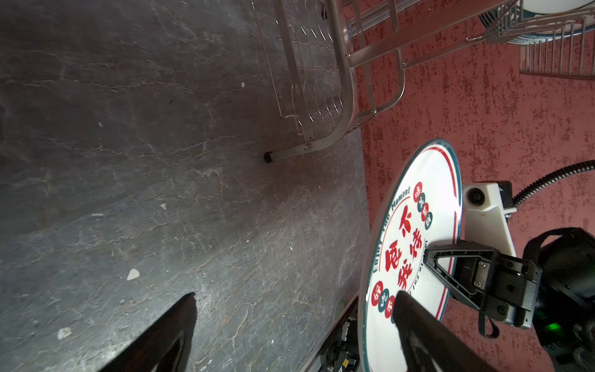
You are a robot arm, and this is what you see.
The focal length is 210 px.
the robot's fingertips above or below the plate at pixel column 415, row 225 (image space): below
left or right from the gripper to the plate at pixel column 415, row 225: right
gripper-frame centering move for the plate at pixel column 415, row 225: 11.1 cm to the right, 3.1 cm down
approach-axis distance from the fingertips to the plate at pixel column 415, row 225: 9.4 cm
